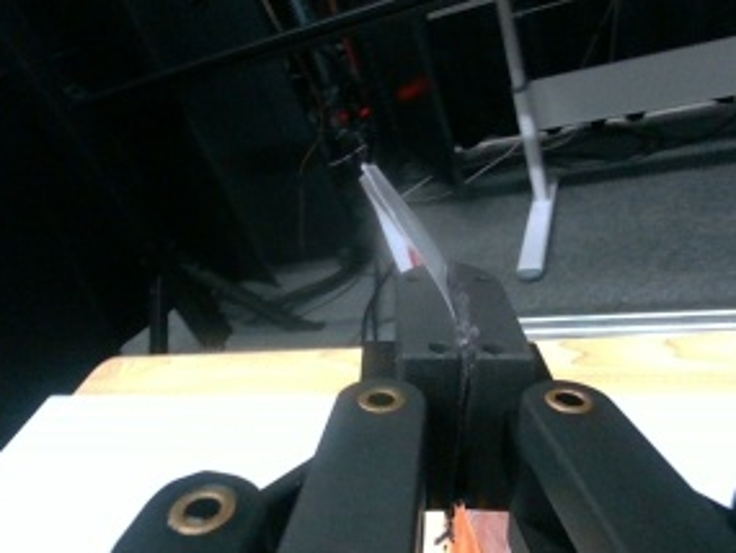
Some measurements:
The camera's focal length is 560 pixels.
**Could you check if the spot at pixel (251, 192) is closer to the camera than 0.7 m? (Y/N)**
N

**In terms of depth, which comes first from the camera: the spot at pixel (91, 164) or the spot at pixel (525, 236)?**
spot at pixel (91, 164)

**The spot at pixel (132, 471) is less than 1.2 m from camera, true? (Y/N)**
Y

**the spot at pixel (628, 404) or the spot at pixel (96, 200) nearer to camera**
spot at pixel (628, 404)

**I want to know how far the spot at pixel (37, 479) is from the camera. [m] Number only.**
0.53

